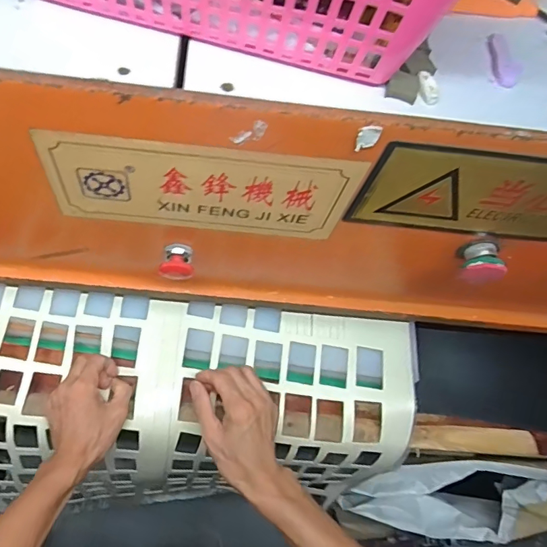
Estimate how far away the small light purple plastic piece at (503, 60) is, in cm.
37.6
